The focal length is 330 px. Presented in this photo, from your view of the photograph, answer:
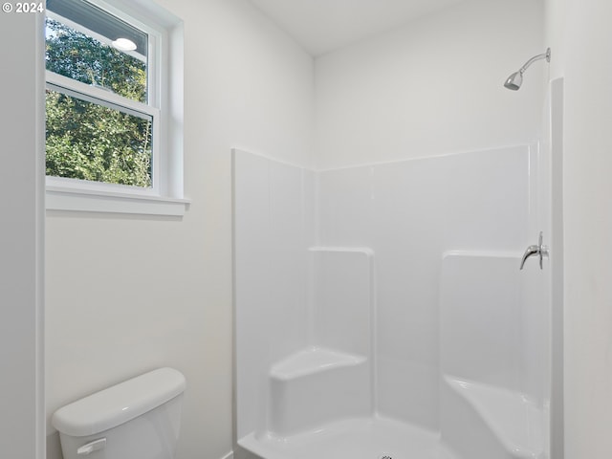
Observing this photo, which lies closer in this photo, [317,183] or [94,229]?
[94,229]

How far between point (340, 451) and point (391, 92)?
228 centimetres

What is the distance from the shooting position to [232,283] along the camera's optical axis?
1.81 meters

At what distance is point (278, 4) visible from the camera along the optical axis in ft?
6.52

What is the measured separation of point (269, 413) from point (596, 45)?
214 cm

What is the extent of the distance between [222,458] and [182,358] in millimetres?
637

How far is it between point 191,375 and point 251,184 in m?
1.05

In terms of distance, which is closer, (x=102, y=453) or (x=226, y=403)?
(x=102, y=453)

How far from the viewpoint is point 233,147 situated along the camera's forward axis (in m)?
1.84

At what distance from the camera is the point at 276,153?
7.16ft

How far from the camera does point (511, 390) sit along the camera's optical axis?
5.86 feet

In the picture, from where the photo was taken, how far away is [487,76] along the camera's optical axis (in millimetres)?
1930

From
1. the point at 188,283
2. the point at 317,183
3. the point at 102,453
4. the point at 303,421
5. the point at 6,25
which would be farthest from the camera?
the point at 317,183

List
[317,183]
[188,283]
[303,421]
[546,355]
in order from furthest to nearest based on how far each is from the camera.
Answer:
[317,183] > [303,421] > [188,283] > [546,355]

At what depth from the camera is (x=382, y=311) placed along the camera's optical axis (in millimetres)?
2217

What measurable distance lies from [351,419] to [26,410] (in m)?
2.04

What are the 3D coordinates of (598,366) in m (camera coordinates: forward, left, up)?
(0.52, -0.46, -0.22)

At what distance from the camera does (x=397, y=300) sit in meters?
2.16

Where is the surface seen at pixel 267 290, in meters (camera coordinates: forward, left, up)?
(2.04, 0.24, -0.37)

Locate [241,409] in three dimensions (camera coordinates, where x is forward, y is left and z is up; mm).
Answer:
(1808, 353, -985)

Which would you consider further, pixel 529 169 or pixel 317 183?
pixel 317 183

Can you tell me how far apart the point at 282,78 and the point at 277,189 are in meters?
0.77

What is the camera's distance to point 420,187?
83.0 inches
